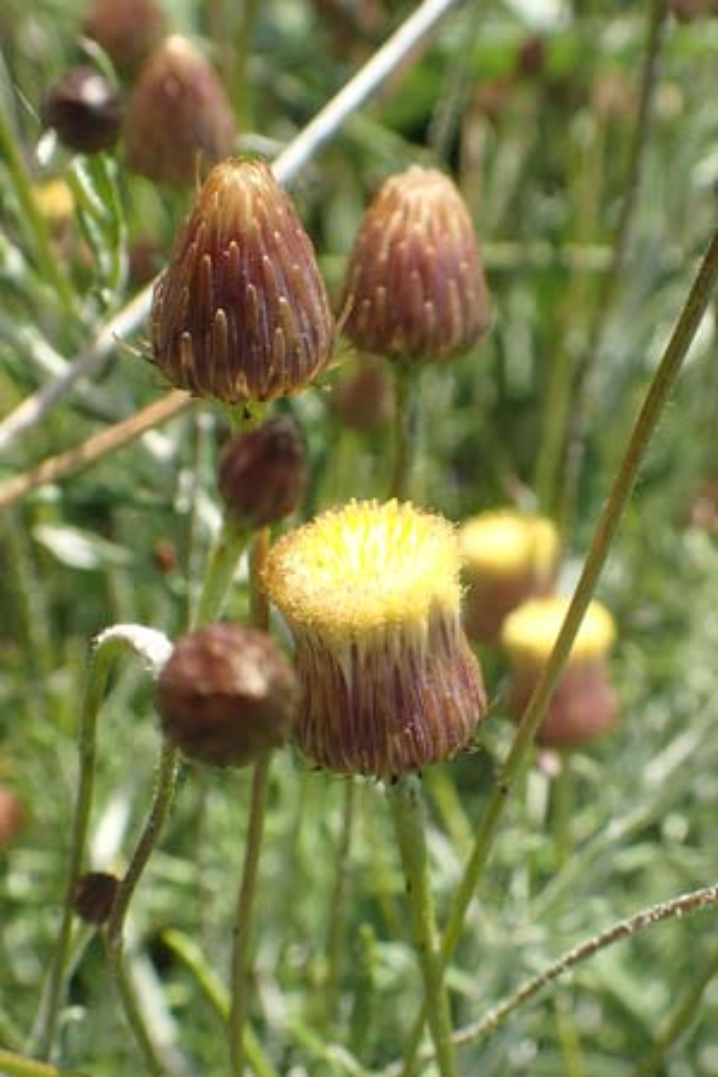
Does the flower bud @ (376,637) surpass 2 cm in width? Nope.
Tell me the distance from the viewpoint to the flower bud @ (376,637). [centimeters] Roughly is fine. The flower bud @ (376,637) sits about 14 cm away.
